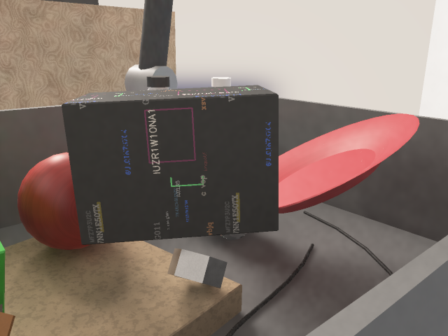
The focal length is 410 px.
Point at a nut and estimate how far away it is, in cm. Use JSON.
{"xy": [197, 267], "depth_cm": 25.4}
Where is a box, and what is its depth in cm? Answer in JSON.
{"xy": [173, 162], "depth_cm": 22.7}
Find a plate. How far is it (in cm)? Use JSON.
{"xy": [339, 159], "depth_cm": 34.7}
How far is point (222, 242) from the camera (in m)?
0.390
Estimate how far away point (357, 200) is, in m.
0.457
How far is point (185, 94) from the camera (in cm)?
23.5
